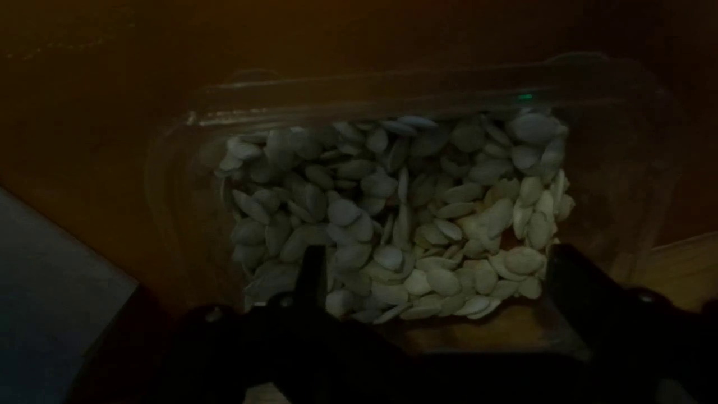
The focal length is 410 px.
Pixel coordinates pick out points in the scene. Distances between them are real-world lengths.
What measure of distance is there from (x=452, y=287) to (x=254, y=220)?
96 mm

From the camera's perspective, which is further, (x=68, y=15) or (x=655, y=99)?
(x=655, y=99)

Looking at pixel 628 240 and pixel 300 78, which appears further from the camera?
pixel 628 240

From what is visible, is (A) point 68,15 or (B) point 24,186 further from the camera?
(B) point 24,186

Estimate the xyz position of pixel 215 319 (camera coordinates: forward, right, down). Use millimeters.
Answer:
(104, -37, 29)

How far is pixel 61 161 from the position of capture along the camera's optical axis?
0.650ft

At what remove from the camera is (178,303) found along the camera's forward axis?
24.5 cm

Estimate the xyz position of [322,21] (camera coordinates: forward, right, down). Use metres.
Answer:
(0.176, -0.016, -0.079)

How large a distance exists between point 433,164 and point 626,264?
149mm

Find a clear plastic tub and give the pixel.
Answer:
[371, 101]

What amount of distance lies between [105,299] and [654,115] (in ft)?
0.961

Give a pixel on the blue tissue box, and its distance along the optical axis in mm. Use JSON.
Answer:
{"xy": [51, 314], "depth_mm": 189}

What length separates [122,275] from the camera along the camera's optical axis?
0.229m

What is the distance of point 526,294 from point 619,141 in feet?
0.297

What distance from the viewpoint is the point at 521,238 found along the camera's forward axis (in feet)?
0.639

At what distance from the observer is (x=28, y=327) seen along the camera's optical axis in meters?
0.179

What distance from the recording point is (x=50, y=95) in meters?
0.184

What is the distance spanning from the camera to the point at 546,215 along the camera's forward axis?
0.617ft

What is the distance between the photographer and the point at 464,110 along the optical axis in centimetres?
16.8
